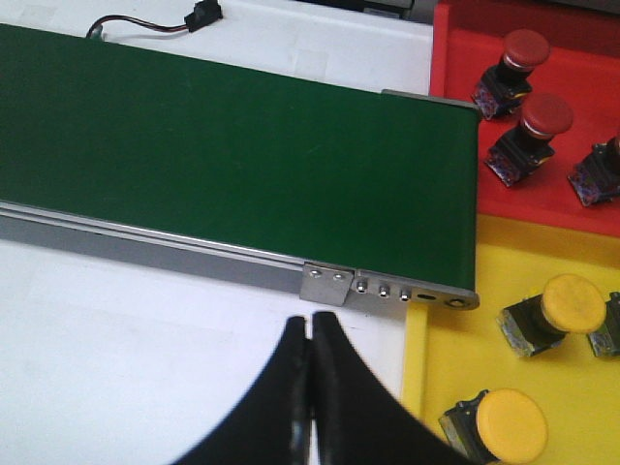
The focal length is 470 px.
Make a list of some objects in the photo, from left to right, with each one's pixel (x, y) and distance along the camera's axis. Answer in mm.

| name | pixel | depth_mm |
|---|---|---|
| green conveyor belt | [112, 134] | 340 |
| yellow bin | [450, 356] | 346 |
| yellow push button | [513, 428] | 256 |
| red push button | [523, 47] | 389 |
| red push button | [545, 114] | 357 |
| yellow push button | [572, 303] | 291 |

